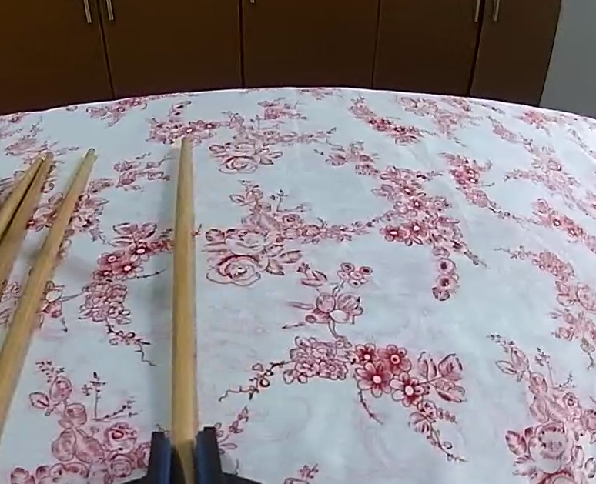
estimated depth of point <84, 75>: 1.192 meters.
estimated depth of point <198, 118>: 0.281 meters.
estimated depth of the floral bench @ <456, 292>: 0.185 meters.
